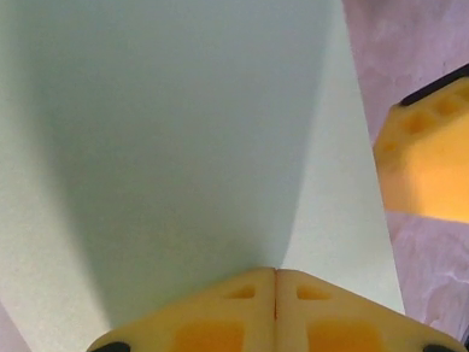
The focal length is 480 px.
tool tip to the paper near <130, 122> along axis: 0.8cm
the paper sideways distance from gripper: left 2.6cm
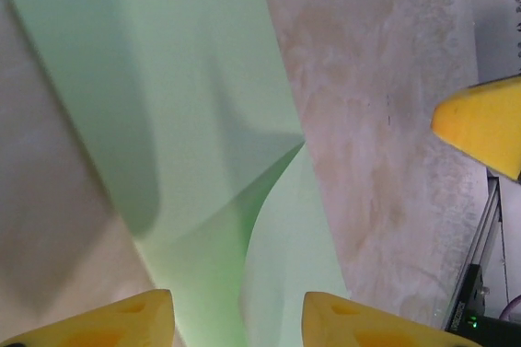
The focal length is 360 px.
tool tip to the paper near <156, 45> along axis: 4.8cm
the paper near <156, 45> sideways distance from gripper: left 2.5cm
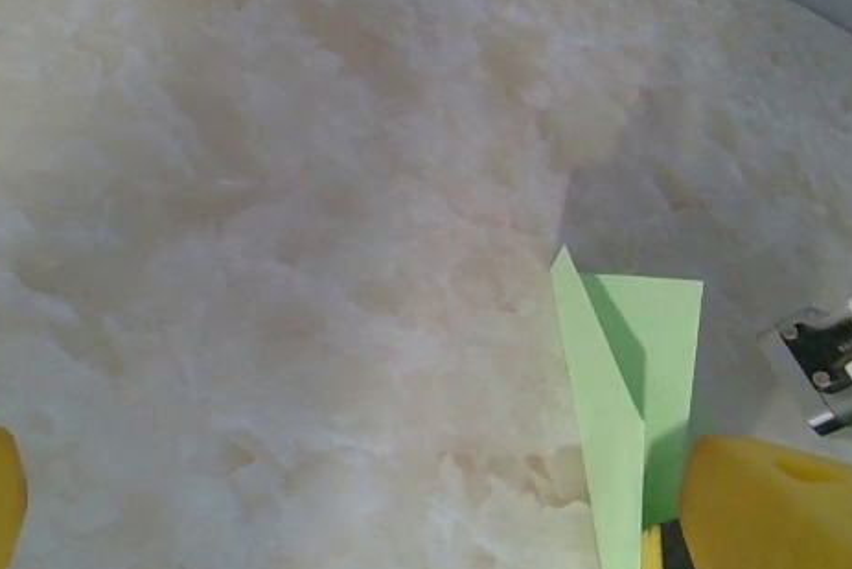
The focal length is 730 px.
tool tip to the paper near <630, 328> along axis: 19.5cm
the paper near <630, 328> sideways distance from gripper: right 12.3cm
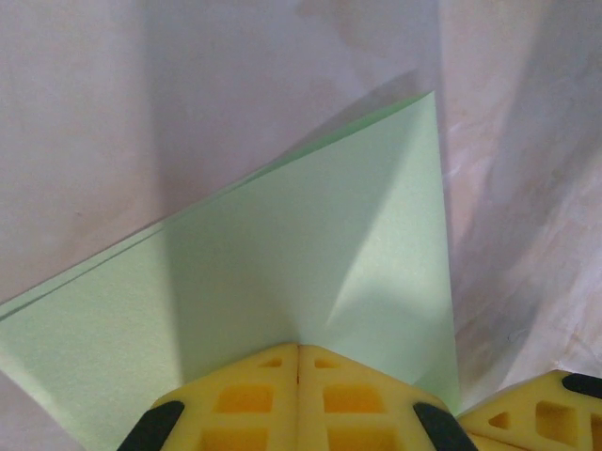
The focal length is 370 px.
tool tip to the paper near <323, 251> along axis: 0.8cm
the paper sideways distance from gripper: right 0.6cm
